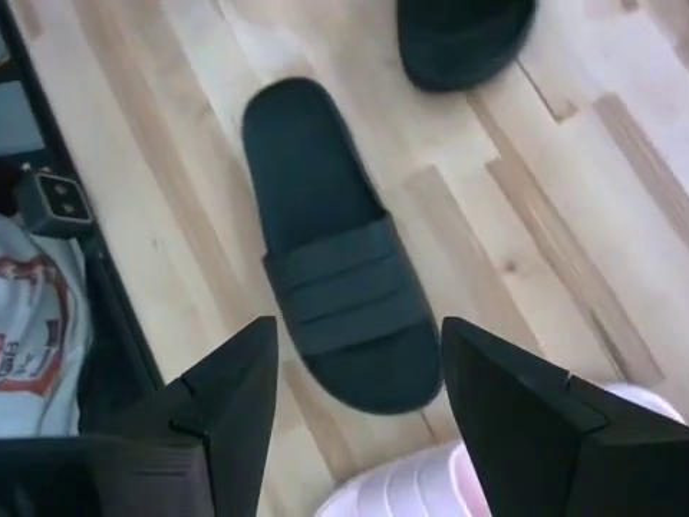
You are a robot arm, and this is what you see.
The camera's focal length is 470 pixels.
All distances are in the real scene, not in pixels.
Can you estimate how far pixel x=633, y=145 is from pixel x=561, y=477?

Approx. 12.7in.

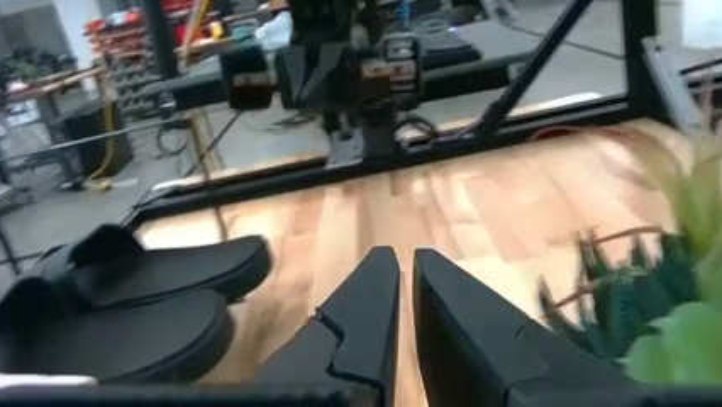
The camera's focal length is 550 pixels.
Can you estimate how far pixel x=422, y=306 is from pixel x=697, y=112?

Approx. 24.1in.

